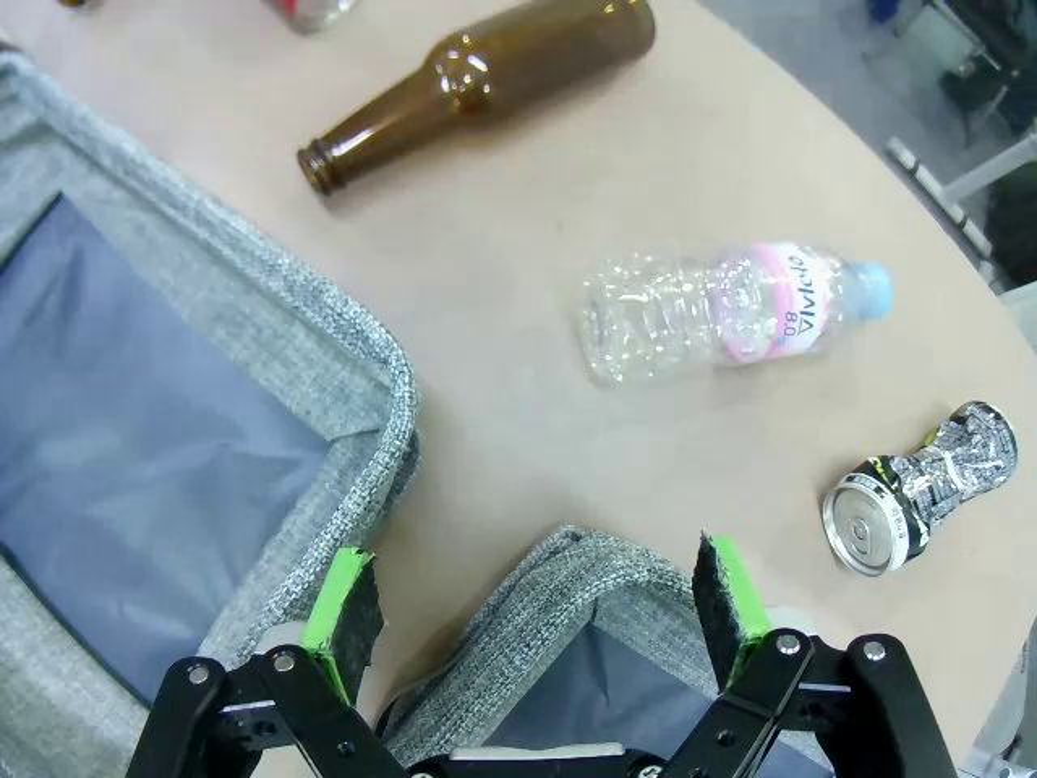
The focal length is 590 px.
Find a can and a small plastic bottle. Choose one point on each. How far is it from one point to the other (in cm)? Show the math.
Can: pixel (883, 509), depth ≈ 24.3 cm
Small plastic bottle: pixel (660, 315), depth ≈ 25.2 cm
Difference in the image plane ≈ 14.5 cm
Depth difference = 25.2 - 24.3 = 0.9 cm
Total distance = √(difference in the image plane² + depth difference²) = √(14.5² + 0.9²) = 14.5 cm
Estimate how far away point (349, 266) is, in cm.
26.3
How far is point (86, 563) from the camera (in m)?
0.22
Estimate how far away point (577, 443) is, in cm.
26.9
